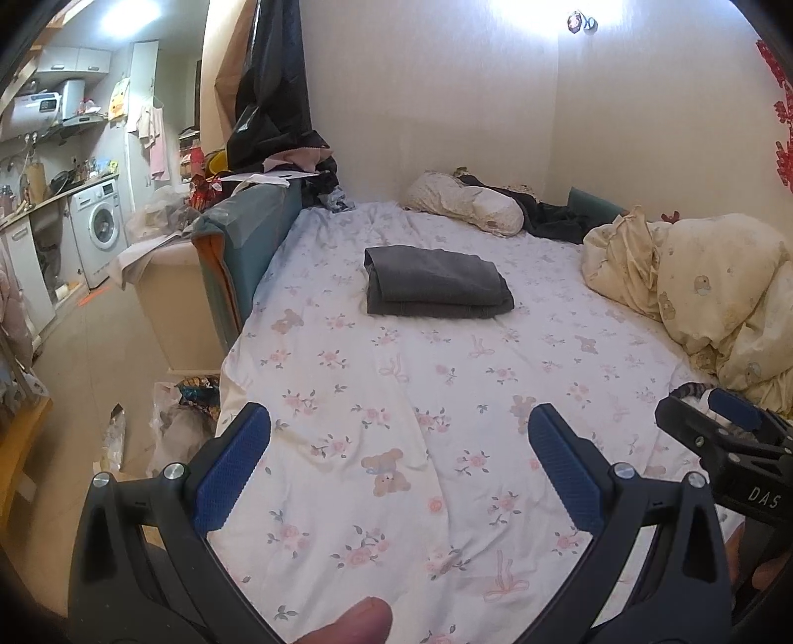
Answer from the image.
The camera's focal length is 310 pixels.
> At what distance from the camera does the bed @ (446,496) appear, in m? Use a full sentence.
The bed @ (446,496) lies at roughly 0.291m from the camera.
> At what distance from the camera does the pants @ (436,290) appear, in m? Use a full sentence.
The pants @ (436,290) lies at roughly 0.579m from the camera.
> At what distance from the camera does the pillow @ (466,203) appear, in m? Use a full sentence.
The pillow @ (466,203) lies at roughly 1.214m from the camera.
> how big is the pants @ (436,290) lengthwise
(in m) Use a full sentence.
The longest visible dimension of the pants @ (436,290) is 0.294m.
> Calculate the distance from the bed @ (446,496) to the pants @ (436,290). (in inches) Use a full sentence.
The straight-line distance between the bed @ (446,496) and the pants @ (436,290) is 15.0in.
